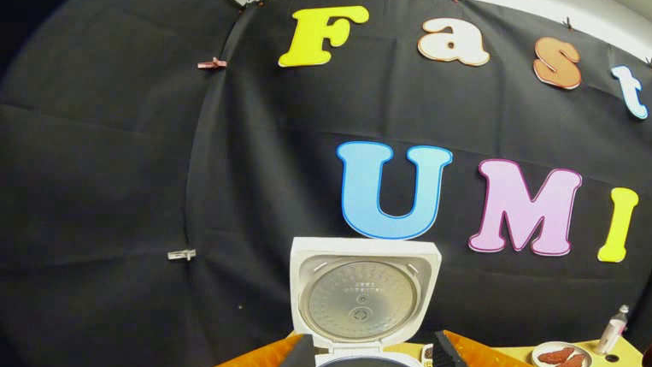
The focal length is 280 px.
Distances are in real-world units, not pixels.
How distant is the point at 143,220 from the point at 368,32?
97.7 centimetres

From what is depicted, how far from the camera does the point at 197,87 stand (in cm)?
84.4

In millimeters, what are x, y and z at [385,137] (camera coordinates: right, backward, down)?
(169, -770, -155)

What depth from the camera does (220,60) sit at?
2.963 feet

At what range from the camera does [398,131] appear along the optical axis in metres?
0.76

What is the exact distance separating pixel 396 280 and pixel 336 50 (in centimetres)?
81.4

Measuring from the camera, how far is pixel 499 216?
2.137 feet

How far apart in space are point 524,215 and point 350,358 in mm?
630

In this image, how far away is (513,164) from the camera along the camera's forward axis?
64.4cm

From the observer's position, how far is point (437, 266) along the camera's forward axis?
38.6cm

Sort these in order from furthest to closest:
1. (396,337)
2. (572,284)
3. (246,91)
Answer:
(246,91), (572,284), (396,337)

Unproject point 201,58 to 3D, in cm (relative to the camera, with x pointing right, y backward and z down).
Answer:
(-47.1, -82.6, -52.1)

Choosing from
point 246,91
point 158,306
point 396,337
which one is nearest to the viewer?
point 396,337

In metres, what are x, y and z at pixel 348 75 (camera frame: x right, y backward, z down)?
(0.058, -0.811, -0.392)

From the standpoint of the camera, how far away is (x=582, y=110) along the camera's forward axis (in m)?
0.56

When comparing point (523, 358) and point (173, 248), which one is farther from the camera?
point (173, 248)

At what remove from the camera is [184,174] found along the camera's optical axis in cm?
83.3

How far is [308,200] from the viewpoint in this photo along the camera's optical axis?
0.82m

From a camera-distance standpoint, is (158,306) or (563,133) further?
(158,306)

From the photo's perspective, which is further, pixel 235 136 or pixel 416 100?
pixel 235 136

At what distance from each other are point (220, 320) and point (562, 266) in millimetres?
1175

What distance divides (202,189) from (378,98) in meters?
0.65

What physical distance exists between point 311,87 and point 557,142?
2.595ft
